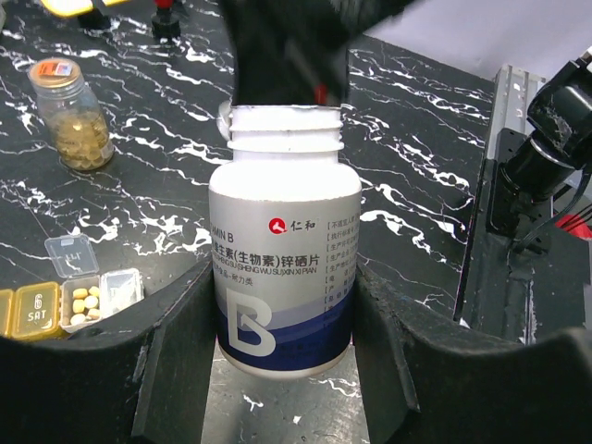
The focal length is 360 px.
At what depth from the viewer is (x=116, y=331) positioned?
0.254ft

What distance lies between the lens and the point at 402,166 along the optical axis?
43.9 cm

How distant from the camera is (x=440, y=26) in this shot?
609mm

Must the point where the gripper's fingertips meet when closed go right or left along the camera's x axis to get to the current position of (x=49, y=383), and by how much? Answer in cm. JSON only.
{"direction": "left", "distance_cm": 3.1}

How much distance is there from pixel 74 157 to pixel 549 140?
1.584 ft

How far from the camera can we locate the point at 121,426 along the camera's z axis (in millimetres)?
67

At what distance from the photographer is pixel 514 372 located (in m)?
0.044

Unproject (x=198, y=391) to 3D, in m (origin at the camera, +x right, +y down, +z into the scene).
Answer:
(-0.028, 0.052, 0.112)

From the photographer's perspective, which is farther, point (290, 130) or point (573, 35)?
point (573, 35)

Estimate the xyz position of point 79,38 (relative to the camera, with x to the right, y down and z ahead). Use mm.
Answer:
(-289, -256, 493)

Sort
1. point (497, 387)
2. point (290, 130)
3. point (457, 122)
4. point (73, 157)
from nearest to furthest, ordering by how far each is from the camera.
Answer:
point (497, 387)
point (290, 130)
point (73, 157)
point (457, 122)

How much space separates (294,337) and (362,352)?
0.025 meters

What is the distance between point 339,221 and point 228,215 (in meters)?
0.033

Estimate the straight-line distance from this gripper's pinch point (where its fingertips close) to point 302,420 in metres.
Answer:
0.168

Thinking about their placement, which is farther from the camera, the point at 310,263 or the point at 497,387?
the point at 310,263

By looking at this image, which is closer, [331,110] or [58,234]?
[331,110]

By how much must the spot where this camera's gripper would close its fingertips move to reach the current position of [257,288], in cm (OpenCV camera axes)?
(-0.8, 0.0, -4.1)

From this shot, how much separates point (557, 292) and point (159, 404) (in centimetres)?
41.3

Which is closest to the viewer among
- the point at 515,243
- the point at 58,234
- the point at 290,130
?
the point at 290,130

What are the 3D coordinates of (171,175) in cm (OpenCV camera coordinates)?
(-12.2, -5.1, 37.8)

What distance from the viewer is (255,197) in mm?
101

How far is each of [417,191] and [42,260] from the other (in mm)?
380

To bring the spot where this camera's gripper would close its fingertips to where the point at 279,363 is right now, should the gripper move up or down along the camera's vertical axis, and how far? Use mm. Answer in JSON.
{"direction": "down", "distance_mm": 26}

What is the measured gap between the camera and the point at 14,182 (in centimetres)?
34.5

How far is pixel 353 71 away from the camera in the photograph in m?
0.543

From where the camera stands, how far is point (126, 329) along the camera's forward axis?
7.9 centimetres

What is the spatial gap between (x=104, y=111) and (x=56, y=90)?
12.5 centimetres
